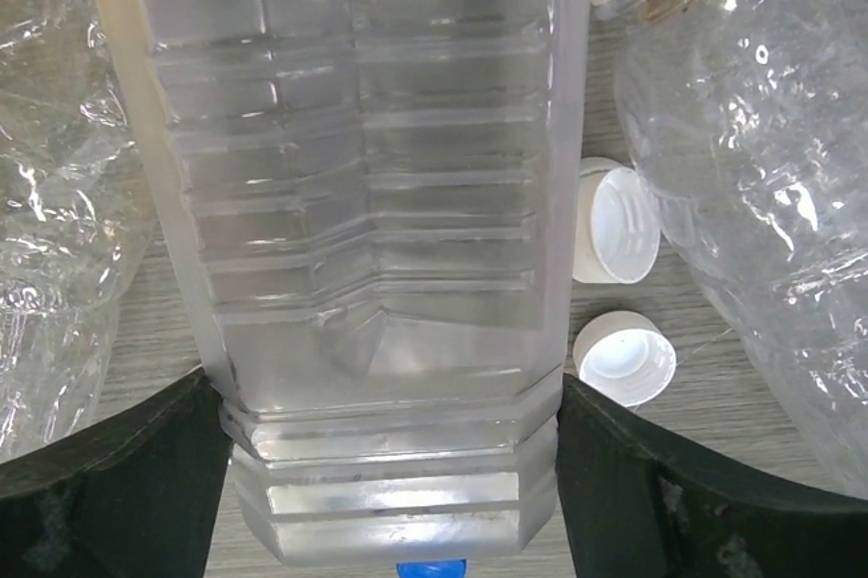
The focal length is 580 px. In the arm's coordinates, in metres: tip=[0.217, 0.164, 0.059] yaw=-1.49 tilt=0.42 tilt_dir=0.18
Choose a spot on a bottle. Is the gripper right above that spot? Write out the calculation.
Bottle: at (788, 100)
Where the gripper would land: (391, 382)
Gap right in the image ~ 0.084 m
Gap up in the image ~ 0.069 m
Image right, in the arm's axes = (cos(yaw), sin(yaw)) = (cos(-1.49), sin(-1.49)) = (0.081, -0.997)
Image up, in the arm's axes = (-sin(yaw), cos(yaw)) = (0.997, 0.081)
Move = gap right * image right + gap up * image up = 0.084 * (0.081, -0.997) + 0.069 * (0.997, 0.081) = (0.076, -0.078) m
Goal = tip + move = (0.217, 0.164) + (0.076, -0.078) = (0.293, 0.086) m
Distance to move = sqrt(0.076**2 + (-0.078)**2) = 0.109 m
Lined up (within 0.02 m)? 0.109 >= 0.02, so no
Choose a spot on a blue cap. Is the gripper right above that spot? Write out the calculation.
Blue cap: at (430, 576)
Where the gripper would land: (391, 382)
Gap right in the image ~ 0.013 m
Gap up in the image ~ -0.123 m
Image right, in the arm's axes = (cos(yaw), sin(yaw)) = (cos(-1.49), sin(-1.49)) = (0.081, -0.997)
Image up, in the arm's axes = (-sin(yaw), cos(yaw)) = (0.997, 0.081)
Move = gap right * image right + gap up * image up = 0.013 * (0.081, -0.997) + (-0.123) * (0.997, 0.081) = (-0.122, -0.023) m
Goal = tip + move = (0.217, 0.164) + (-0.122, -0.023) = (0.095, 0.141) m
Distance to move = sqrt((-0.122)**2 + (-0.023)**2) = 0.124 m
Lined up (within 0.02 m)? 0.124 >= 0.02, so no
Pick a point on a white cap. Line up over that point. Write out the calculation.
White cap: at (625, 356)
Where the gripper would land: (391, 382)
Gap right in the image ~ 0.074 m
Gap up in the image ~ -0.013 m (measured in the arm's xy plane; from this camera angle, the point appears above the landing spot)
Image right, in the arm's axes = (cos(yaw), sin(yaw)) = (cos(-1.49), sin(-1.49)) = (0.081, -0.997)
Image up, in the arm's axes = (-sin(yaw), cos(yaw)) = (0.997, 0.081)
Move = gap right * image right + gap up * image up = 0.074 * (0.081, -0.997) + (-0.013) * (0.997, 0.081) = (-0.007, -0.075) m
Goal = tip + move = (0.217, 0.164) + (-0.007, -0.075) = (0.210, 0.089) m
Distance to move = sqrt((-0.007)**2 + (-0.075)**2) = 0.075 m
Lined up already (within 0.02 m)? 0.075 >= 0.02, so no
